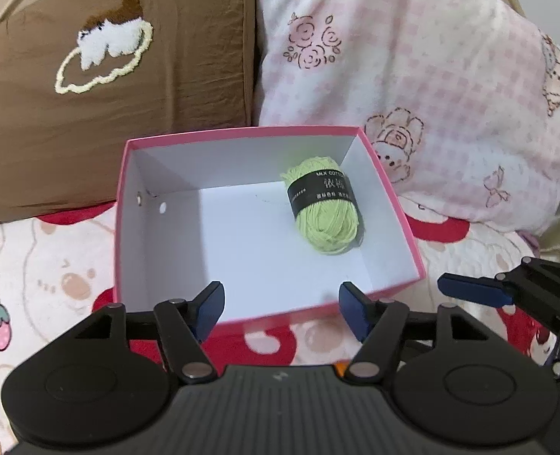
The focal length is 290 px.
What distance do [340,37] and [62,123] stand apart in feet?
1.164

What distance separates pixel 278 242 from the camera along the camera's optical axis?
364 millimetres

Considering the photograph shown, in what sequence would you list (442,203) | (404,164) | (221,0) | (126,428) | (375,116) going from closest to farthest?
1. (126,428)
2. (221,0)
3. (375,116)
4. (404,164)
5. (442,203)

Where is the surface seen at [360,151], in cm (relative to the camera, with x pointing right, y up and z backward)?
(10.2, 9.7, -34.5)

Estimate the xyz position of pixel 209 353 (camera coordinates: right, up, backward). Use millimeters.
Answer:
(-77, -139, -286)

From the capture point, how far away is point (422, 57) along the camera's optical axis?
28.0 centimetres

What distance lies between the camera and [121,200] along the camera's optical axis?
246mm

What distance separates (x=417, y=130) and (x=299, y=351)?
33.0cm

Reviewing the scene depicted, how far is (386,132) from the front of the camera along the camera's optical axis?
0.354 m

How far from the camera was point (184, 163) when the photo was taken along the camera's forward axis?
0.326m

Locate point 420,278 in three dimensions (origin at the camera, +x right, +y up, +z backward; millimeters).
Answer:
(136, -50, -251)

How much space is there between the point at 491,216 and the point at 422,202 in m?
0.145

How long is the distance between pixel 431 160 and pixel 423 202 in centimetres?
7.8

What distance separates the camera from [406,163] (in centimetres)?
37.8

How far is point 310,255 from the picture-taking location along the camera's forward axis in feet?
1.186

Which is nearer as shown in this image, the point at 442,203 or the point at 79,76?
the point at 79,76

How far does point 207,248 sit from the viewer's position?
0.345 m

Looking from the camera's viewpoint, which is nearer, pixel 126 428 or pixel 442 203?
pixel 126 428

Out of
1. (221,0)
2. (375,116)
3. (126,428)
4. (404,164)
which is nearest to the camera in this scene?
(126,428)

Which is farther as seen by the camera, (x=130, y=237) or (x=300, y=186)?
(x=300, y=186)

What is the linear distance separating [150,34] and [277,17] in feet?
0.508

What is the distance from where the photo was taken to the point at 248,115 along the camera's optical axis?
1.153 ft

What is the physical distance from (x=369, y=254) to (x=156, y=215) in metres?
0.283
